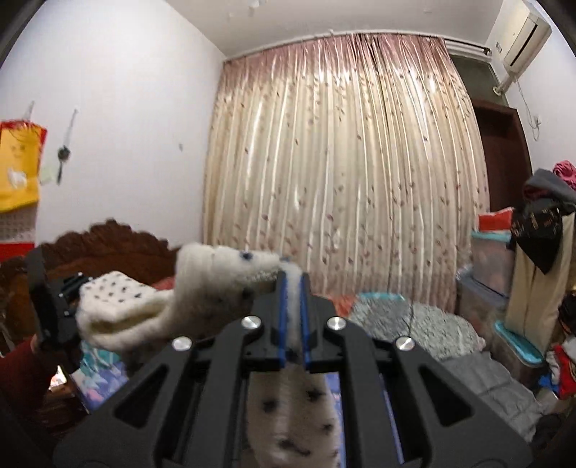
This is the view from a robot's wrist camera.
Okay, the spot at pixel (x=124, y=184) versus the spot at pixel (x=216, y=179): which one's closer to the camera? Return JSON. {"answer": "spot at pixel (x=124, y=184)"}
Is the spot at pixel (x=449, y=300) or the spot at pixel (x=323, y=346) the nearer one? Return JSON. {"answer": "spot at pixel (x=323, y=346)"}
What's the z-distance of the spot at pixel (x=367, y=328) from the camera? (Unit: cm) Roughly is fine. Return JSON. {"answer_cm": 83}
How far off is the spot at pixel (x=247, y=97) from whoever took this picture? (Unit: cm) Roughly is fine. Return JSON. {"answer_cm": 189}
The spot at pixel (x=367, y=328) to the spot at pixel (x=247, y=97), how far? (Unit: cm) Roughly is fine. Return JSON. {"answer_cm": 217}
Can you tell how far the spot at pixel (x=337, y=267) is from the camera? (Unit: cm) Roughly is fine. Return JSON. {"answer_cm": 154}
